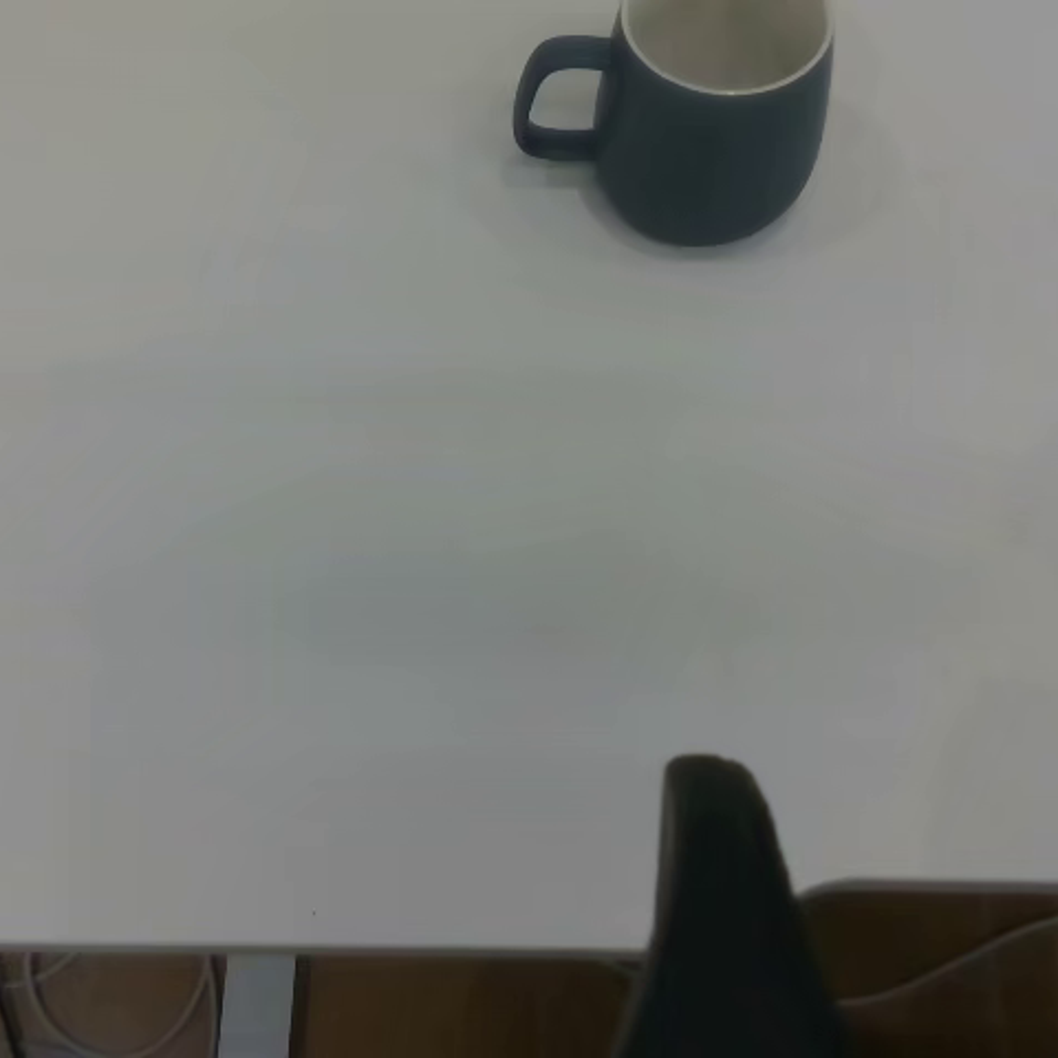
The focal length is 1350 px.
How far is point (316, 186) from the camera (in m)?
0.575
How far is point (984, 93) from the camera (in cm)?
59.1
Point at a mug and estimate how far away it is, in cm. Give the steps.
Pixel: (702, 142)
Edges: (514, 123), (823, 123)
Apparent span = 823 - 514 = 309 px
Physical span ≈ 12.5 cm
Distance from the camera = focal length · physical span / apparent span = 1350 · 12.5 / 309 = 54.6 cm
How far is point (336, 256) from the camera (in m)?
0.558
